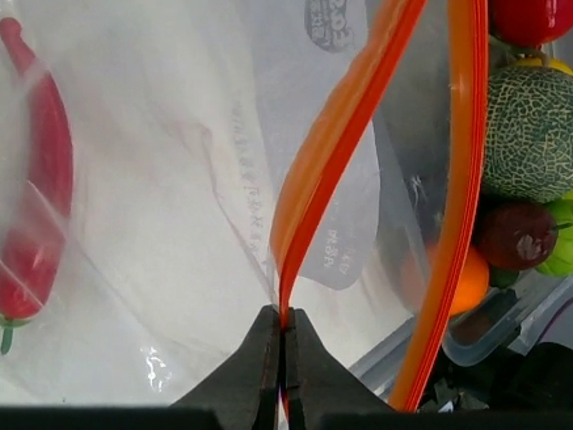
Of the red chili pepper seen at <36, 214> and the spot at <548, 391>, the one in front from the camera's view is the red chili pepper seen at <36, 214>.
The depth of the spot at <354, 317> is 466 mm.
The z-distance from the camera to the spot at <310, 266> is 426 mm.
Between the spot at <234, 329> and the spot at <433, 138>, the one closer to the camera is the spot at <234, 329>.
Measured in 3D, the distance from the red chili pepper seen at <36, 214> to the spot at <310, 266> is 212 mm.
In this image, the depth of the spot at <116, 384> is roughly 354 mm.
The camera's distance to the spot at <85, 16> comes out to 309 mm.
